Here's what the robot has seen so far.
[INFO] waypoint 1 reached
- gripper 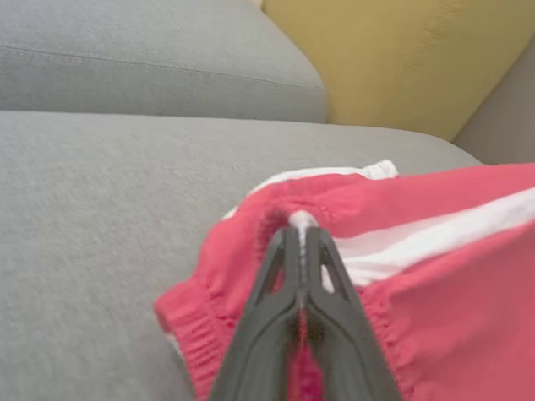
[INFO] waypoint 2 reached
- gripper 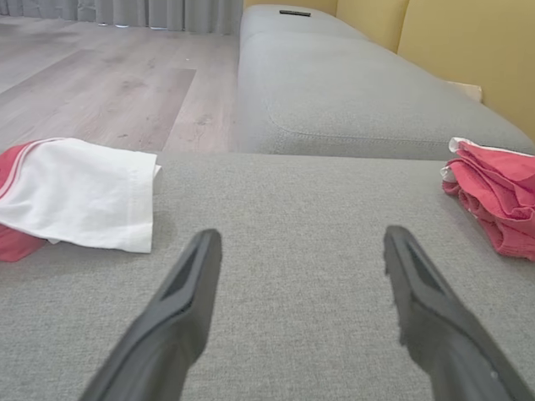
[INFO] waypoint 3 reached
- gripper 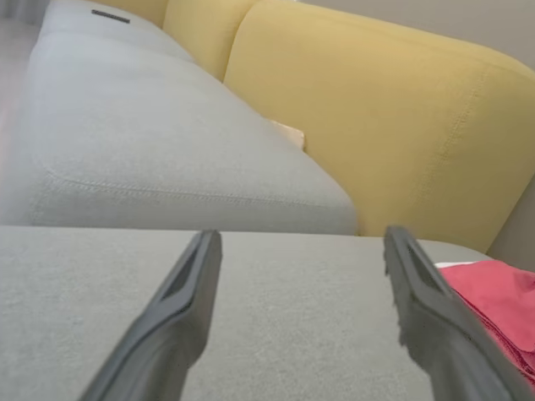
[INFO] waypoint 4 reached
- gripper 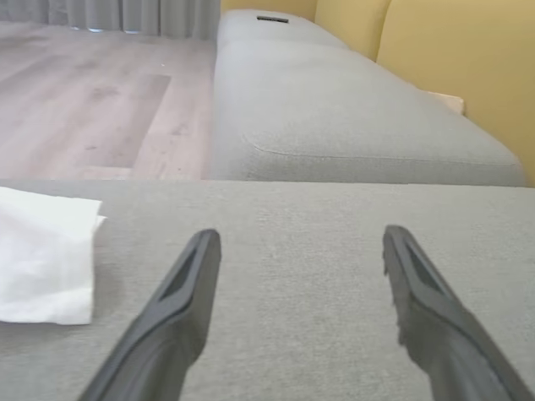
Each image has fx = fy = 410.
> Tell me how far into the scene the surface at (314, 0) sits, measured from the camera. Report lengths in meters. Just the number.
2.704
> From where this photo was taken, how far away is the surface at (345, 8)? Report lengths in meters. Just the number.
2.067
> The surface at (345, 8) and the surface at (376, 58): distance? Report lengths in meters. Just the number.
0.545
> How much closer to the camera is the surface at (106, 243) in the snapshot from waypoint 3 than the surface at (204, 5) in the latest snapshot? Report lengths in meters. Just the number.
3.175
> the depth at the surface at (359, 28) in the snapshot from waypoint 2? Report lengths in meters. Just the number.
2.144
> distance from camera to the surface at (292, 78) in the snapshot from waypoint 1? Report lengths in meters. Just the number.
0.630
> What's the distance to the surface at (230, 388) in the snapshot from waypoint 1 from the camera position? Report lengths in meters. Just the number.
0.062
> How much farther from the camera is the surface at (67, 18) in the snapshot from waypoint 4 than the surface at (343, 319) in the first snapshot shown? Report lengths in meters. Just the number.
3.415
